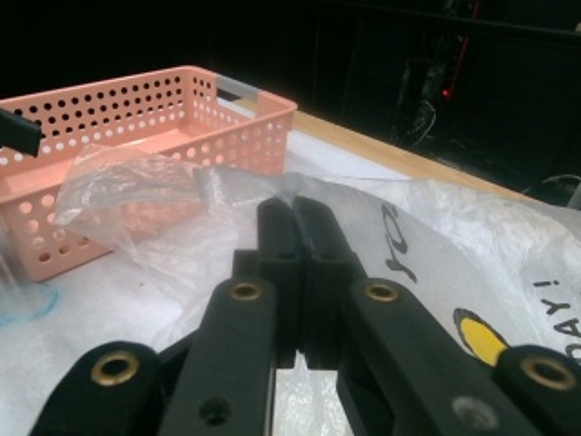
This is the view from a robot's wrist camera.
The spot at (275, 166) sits 0.424 m from the camera.
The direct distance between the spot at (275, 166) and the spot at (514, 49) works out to 1.592 m.
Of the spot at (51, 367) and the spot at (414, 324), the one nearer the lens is the spot at (414, 324).
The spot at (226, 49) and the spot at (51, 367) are 1.236 m apart.
